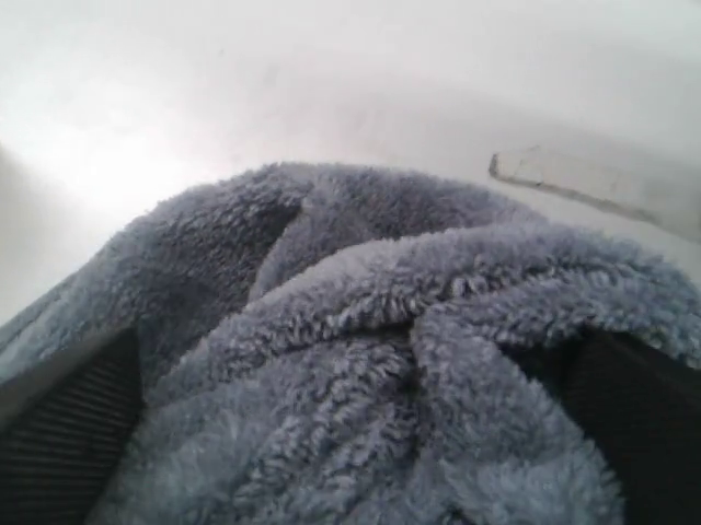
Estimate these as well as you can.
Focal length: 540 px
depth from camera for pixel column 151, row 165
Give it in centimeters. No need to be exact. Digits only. 22
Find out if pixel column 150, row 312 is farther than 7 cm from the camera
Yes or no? yes
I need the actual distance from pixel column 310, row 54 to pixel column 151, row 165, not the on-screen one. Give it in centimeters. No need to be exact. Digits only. 8
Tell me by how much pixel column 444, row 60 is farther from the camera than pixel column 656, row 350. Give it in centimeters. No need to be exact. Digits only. 15
